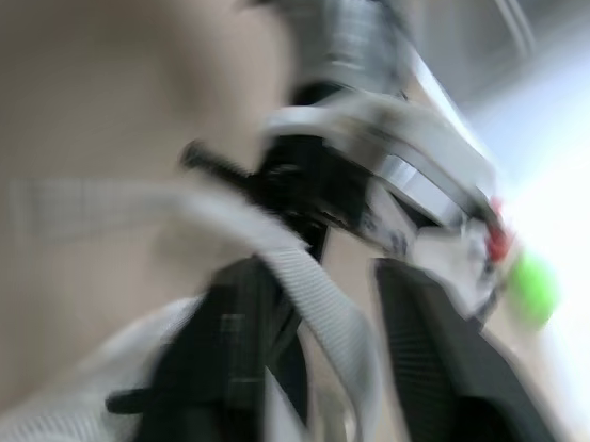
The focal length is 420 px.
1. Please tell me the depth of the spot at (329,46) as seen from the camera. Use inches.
I'd estimate 7.3 inches.
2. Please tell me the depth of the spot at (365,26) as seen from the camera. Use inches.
I'd estimate 7.4 inches.
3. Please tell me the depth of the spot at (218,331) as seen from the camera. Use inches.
I'd estimate 2.7 inches.
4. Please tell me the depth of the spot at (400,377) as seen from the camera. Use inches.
I'd estimate 3.0 inches.
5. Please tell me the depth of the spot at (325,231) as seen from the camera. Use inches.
I'd estimate 6.0 inches.
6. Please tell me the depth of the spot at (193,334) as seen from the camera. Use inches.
I'd estimate 2.7 inches.
